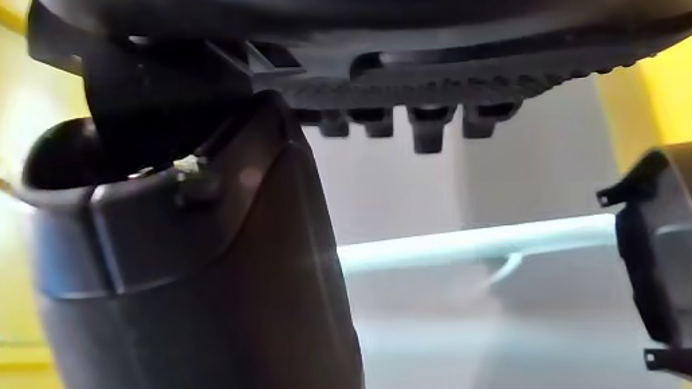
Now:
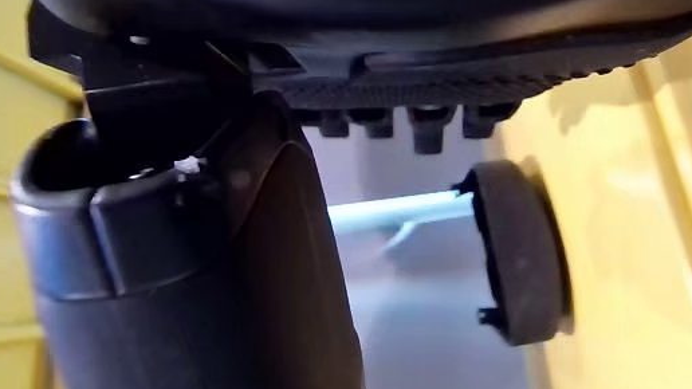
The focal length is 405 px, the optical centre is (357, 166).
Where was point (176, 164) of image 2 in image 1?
on the gripper
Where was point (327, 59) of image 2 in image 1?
on the gripper
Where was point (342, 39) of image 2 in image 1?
on the gripper
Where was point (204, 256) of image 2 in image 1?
on the gripper
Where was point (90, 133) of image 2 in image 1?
on the gripper
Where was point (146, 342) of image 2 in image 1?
on the gripper
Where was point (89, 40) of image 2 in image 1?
on the gripper
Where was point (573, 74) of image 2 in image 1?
on the gripper
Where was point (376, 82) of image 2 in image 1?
on the gripper
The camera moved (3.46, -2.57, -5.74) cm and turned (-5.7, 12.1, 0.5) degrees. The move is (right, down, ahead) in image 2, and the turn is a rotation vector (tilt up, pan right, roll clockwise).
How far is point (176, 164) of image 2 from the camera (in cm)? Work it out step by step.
Match in image 1: it moves with the camera, so can't triangulate
Estimated depth ≈ 5.0 cm
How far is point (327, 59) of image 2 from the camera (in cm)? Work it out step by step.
Match in image 1: it moves with the camera, so can't triangulate
Estimated depth ≈ 6.5 cm
